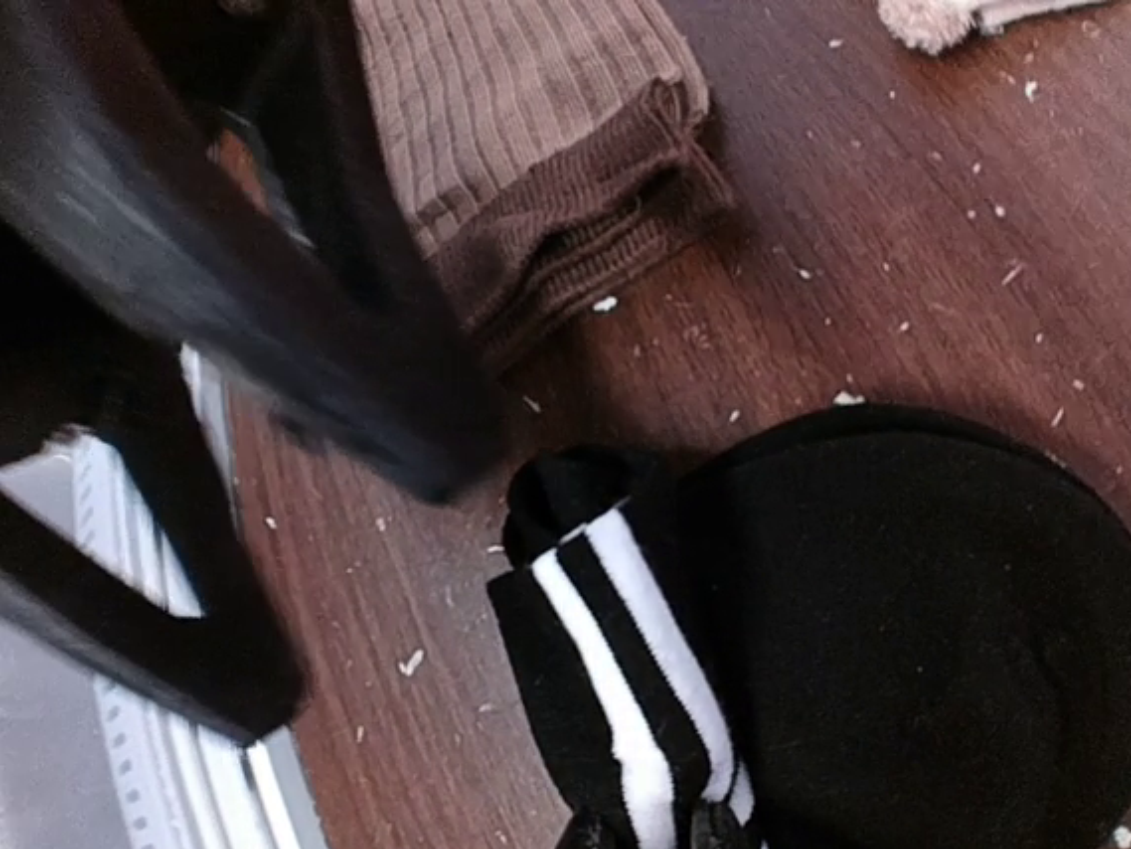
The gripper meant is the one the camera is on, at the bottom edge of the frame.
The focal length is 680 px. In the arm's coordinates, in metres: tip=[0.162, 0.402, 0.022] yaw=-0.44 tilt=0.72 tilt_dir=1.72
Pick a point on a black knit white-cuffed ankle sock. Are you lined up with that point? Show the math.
Black knit white-cuffed ankle sock: pixel (953, 657)
Spot straight below the gripper: (654, 834)
Error right in the picture ≈ 0.043 m
Error up in the picture ≈ 0.027 m
Picture right, in the arm's axes = (cos(yaw), sin(yaw)) = (cos(-0.44), sin(-0.44)) = (0.905, -0.426)
Picture up, in the arm's axes = (-sin(yaw), cos(yaw)) = (0.426, 0.905)
Move = error right × picture right + error up × picture up = 0.043 × (0.905, -0.426) + 0.027 × (0.426, 0.905) = (0.050, 0.006) m
Target = tip + move = (0.162, 0.402) + (0.050, 0.006) = (0.212, 0.408) m
Length of the move = √(0.050² + 0.006²) = 0.050 m
Lined up (within 0.02 m)? 0.050 ≥ 0.02, so no
